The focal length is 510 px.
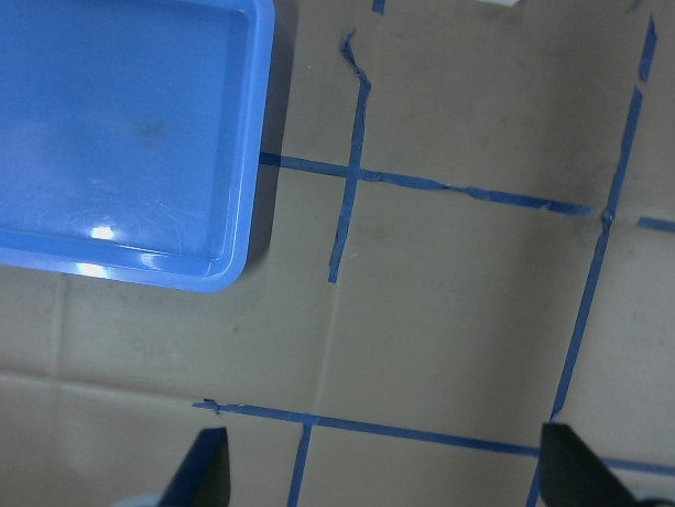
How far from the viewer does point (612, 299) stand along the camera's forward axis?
479mm

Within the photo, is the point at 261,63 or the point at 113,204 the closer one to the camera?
the point at 261,63

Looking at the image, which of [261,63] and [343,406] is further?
[343,406]

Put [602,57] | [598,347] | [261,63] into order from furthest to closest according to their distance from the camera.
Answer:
1. [598,347]
2. [602,57]
3. [261,63]

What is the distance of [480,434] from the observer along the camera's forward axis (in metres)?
0.504

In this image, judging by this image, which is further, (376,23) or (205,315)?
(205,315)

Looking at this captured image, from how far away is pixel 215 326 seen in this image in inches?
19.03

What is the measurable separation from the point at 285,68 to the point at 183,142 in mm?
110

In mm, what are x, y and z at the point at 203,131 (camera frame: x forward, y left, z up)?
(449, 117, 106)

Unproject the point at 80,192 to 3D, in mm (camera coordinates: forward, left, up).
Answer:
(458, 228, 54)

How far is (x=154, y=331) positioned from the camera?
484mm

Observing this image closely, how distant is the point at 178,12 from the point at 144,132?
0.343 ft

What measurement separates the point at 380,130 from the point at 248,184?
125 mm

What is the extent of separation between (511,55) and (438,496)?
0.425m

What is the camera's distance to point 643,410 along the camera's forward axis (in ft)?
1.640

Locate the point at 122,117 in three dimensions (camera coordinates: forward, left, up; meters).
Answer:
(0.447, 0.186, 0.118)

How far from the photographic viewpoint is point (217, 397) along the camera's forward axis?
1.628 ft

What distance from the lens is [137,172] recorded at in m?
0.455

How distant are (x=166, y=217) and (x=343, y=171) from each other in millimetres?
164

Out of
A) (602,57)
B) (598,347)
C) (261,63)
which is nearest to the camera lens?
(261,63)

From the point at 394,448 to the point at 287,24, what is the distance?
405 millimetres

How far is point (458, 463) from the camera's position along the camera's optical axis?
1.672 feet

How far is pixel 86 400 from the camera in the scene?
497mm
